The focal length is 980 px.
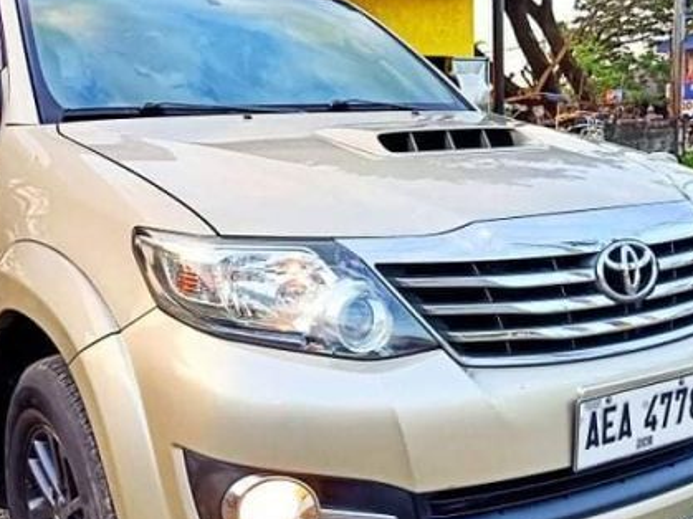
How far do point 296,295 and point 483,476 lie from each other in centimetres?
46

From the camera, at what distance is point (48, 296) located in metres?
1.99

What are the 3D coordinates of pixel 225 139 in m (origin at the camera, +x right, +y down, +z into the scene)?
(-0.29, -0.29, 2.38)

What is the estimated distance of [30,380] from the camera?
2.06 m

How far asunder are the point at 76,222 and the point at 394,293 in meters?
0.70

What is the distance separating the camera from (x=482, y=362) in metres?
1.76

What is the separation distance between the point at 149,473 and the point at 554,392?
0.74 m

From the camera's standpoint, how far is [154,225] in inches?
71.1

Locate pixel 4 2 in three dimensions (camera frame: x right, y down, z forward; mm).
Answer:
(-975, -731, 2795)

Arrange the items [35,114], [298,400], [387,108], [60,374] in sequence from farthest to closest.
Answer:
[387,108], [35,114], [60,374], [298,400]

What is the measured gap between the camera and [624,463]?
6.29ft

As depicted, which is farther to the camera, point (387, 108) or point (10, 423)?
point (387, 108)

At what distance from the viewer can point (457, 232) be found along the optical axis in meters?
1.82

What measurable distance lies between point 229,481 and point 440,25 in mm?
10501

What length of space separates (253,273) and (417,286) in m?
0.29

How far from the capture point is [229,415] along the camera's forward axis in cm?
162

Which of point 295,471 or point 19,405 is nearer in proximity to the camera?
point 295,471

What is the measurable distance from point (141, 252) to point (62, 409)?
0.39m

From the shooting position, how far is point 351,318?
1.71 metres

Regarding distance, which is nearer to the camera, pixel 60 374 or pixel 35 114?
pixel 60 374

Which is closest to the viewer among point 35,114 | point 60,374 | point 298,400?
point 298,400

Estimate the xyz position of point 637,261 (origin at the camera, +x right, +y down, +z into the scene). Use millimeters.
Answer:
(572, 5, 1935)

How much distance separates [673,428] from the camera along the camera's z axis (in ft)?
6.45
